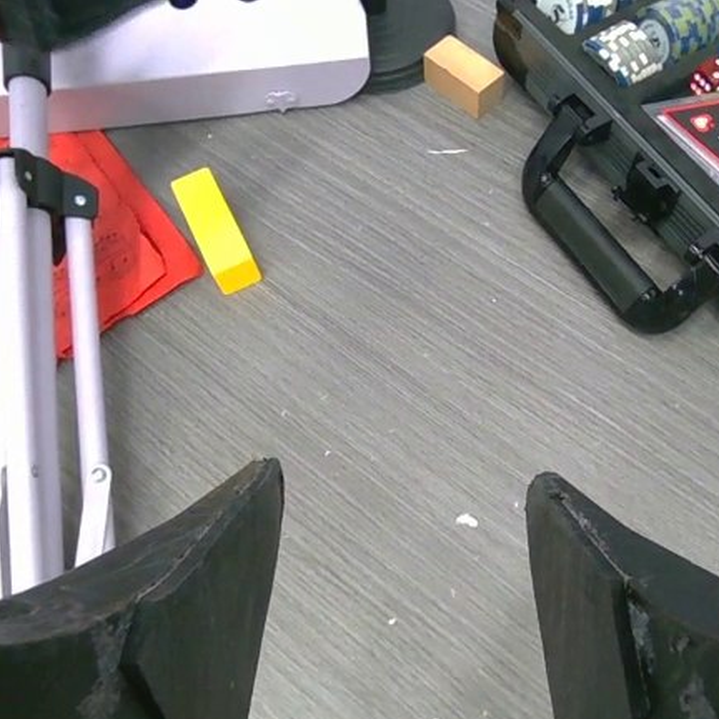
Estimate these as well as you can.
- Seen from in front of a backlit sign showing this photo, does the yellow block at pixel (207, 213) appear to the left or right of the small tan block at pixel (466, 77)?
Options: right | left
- left
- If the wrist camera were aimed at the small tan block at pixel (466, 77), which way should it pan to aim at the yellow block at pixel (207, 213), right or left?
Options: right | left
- left
